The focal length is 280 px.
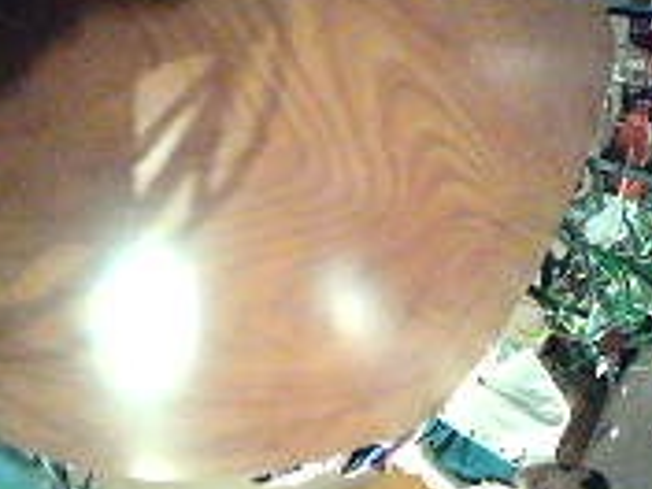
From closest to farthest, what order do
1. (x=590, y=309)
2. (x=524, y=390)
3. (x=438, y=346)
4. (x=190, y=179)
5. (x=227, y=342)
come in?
1. (x=190, y=179)
2. (x=227, y=342)
3. (x=438, y=346)
4. (x=590, y=309)
5. (x=524, y=390)

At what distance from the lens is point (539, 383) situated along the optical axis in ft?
1.962

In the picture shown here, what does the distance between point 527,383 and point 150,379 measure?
2.788ft

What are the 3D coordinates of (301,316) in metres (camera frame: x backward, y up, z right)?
(-0.131, -0.034, -0.011)

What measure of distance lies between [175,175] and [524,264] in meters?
0.318

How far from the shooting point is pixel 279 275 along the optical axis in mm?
114

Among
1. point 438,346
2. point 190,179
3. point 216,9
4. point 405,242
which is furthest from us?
point 438,346

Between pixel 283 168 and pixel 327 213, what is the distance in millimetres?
27

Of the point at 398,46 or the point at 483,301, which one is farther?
the point at 483,301

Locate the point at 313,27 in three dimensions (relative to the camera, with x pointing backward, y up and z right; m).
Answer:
(-0.071, 0.068, -0.006)

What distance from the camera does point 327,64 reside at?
0.262ft

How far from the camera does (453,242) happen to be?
16.4cm

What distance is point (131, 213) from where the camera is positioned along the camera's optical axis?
0.077 m

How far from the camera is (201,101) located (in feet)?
0.231

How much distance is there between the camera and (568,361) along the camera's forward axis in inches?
176.99

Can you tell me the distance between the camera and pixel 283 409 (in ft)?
0.540

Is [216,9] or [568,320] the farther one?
[568,320]

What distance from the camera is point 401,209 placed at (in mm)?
128

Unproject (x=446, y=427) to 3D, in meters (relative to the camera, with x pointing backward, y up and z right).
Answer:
(-0.676, -0.527, 0.316)

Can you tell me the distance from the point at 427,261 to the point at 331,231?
7.4 centimetres

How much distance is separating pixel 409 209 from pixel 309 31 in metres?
0.091

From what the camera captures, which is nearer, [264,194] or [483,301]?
[264,194]

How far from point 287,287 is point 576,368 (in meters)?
7.427
